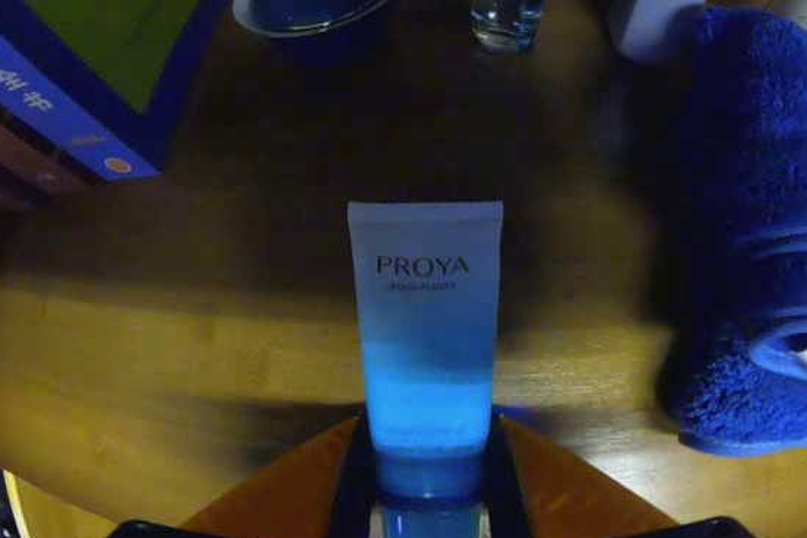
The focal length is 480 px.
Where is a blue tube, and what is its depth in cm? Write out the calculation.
Position in the image: (426, 353)
Edges: (364, 383), (491, 383)
Size in the image = 491 - 364 = 127 px
Real size ≈ 3.0 cm
Depth = focal length * real size / size in the image = 480 * 3.0 / 127 = 11.3 cm
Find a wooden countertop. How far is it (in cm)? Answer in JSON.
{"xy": [174, 338], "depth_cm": 16.2}
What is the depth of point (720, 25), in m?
0.12
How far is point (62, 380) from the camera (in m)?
0.16
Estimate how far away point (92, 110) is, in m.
0.14
